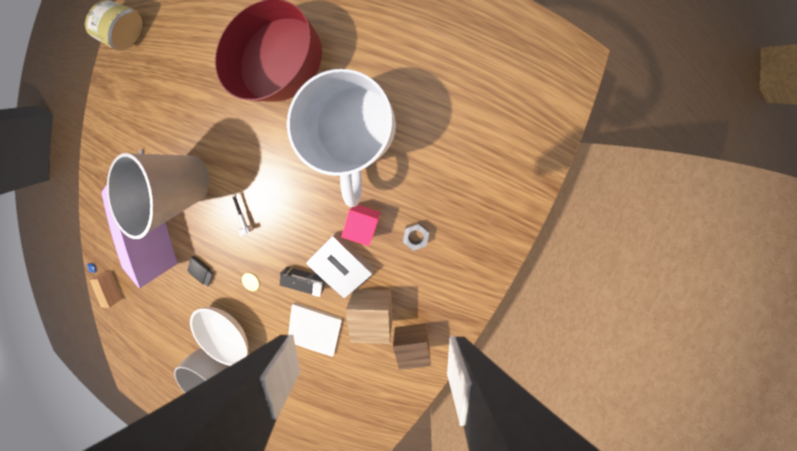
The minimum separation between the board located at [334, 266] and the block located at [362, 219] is 1.2 centimetres.
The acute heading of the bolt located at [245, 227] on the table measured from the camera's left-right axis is 74 degrees.
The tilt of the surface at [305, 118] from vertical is 1 degree.
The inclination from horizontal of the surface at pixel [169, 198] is 83 degrees.
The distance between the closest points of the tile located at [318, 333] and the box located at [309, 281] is 3.3 centimetres.
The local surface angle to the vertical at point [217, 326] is 89 degrees.
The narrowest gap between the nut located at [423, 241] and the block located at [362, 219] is 3.0 centimetres.
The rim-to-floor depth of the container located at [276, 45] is 4.7 centimetres.
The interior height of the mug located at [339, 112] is 7.4 centimetres.
